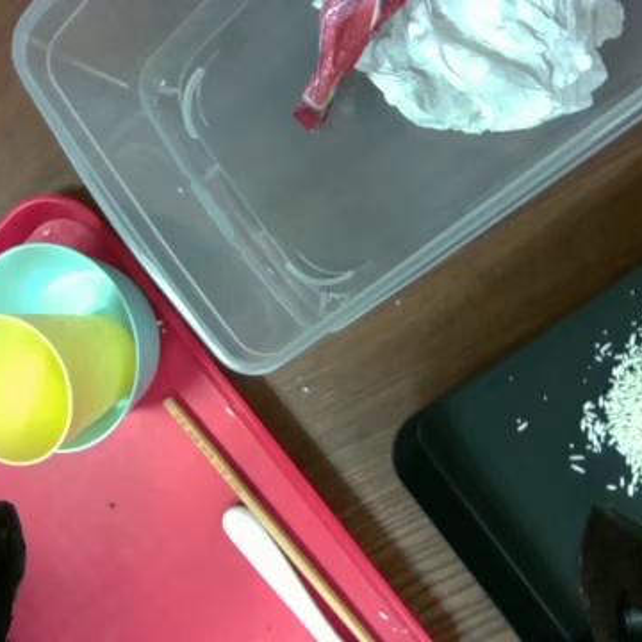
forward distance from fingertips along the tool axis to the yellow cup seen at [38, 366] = 20.0 centimetres.
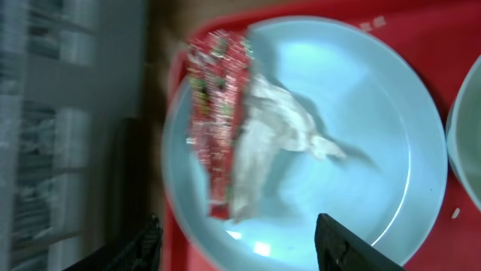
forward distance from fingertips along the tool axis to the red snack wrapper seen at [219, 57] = 11.8 centimetres.
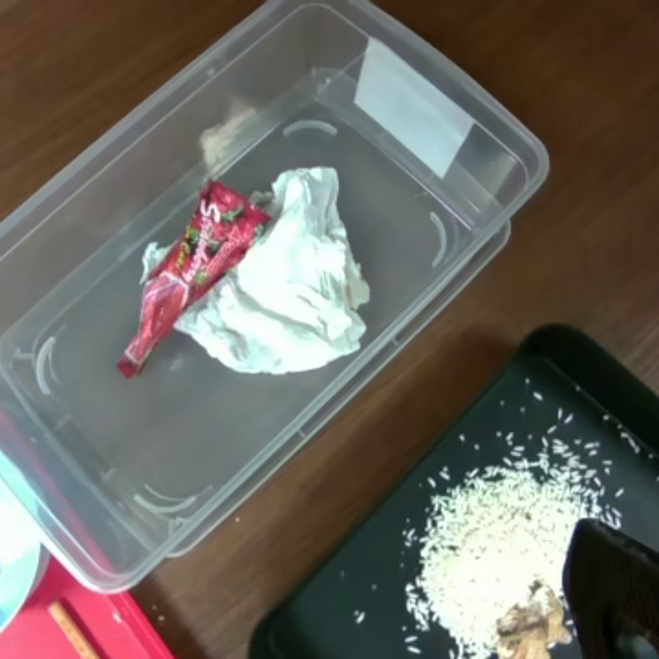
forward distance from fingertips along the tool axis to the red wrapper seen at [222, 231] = 29.9 centimetres.
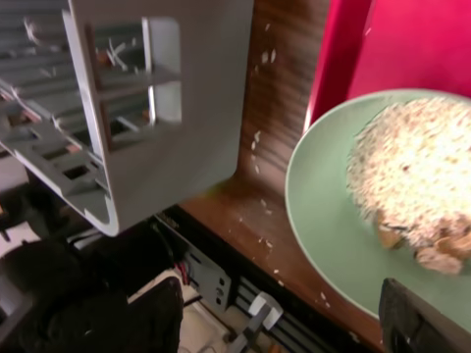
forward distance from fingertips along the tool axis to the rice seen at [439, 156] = 7.4 centimetres.
